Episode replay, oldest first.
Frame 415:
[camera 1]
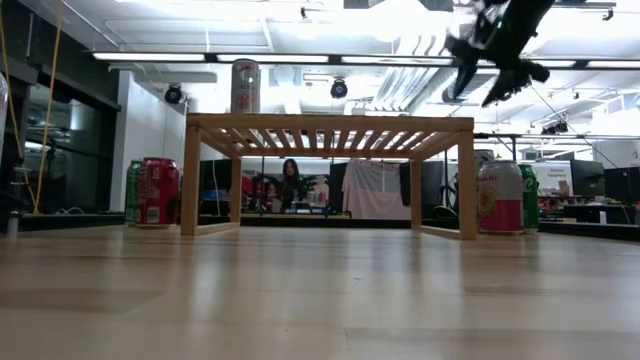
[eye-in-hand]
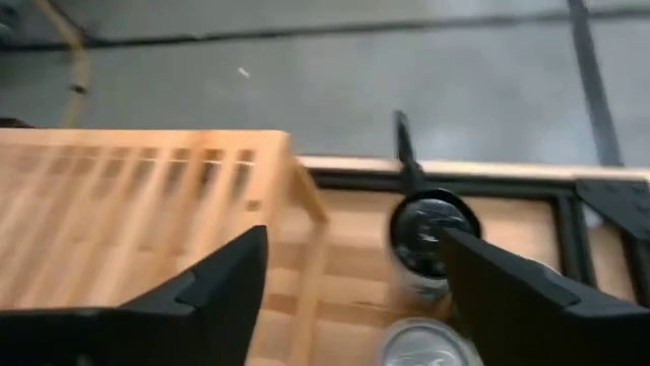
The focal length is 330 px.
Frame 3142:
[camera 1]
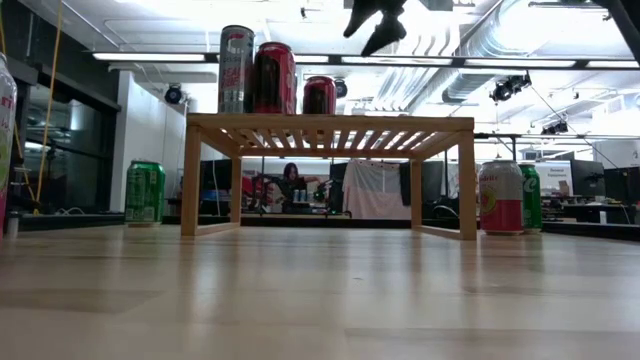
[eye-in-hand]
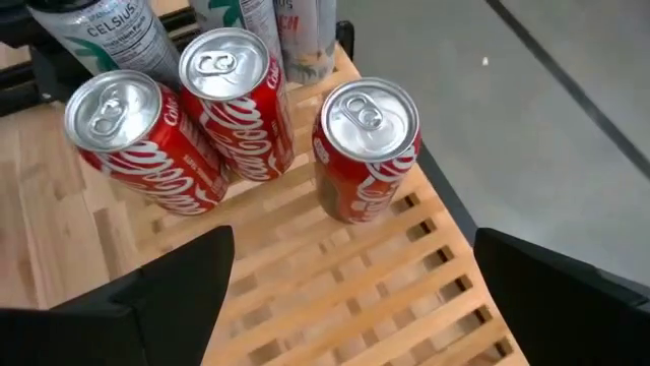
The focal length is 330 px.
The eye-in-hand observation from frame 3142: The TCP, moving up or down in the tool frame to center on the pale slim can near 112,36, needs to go 68 mm up.
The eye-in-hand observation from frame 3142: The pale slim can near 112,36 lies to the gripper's left.
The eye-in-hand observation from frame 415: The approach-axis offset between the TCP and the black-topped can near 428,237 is 72 mm.
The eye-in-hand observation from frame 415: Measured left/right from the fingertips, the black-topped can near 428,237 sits 46 mm right.
